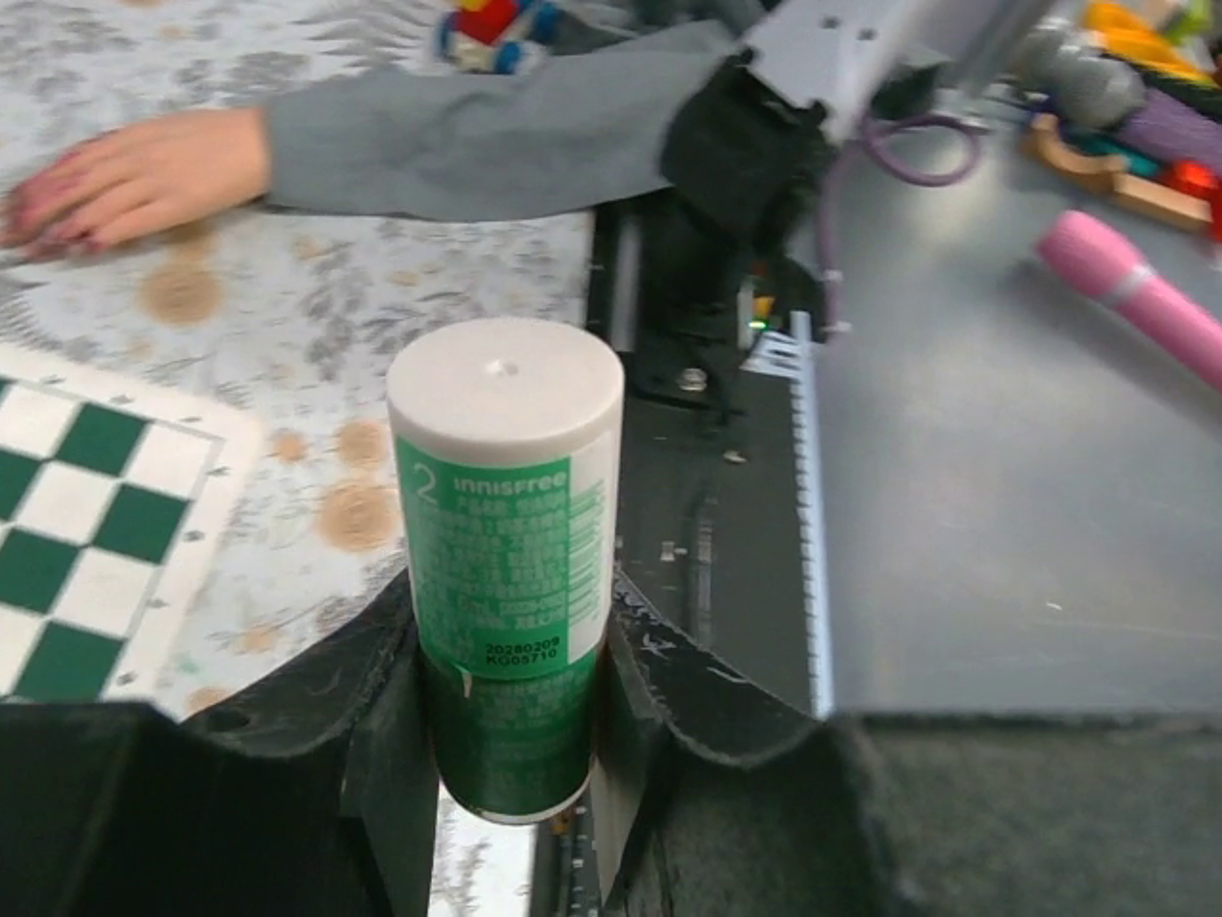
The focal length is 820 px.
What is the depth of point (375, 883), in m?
0.077
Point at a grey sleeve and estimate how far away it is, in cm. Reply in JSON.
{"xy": [478, 134], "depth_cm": 52.9}
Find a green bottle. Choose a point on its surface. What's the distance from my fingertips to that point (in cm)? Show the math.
Where the fingertips would meet: pixel (515, 571), depth ≈ 14.9 cm
Green bottle: pixel (506, 574), depth ≈ 8.2 cm
Forward = object depth − fingertip depth = 8.2 − 14.9 = -6.7 cm
Right of the fingertips ≈ 0.0 cm
Down from the fingertips ≈ -0.8 cm
Total distance = √(forward² + right² + down²) = √((-6.7)² + 0.0² + (-0.8)²) = 6.7 cm
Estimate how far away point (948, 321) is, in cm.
57.5
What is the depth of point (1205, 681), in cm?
47.5
